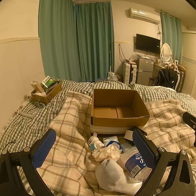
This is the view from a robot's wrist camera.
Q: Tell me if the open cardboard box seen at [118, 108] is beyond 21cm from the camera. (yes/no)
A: yes
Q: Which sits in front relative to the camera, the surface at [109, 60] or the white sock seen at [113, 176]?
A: The white sock seen at [113, 176].
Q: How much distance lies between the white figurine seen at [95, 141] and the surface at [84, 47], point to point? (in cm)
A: Around 241.6cm.
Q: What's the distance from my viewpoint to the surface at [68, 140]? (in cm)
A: 29.5cm, roughly.
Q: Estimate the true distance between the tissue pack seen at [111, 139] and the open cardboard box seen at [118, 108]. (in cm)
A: 20.7cm
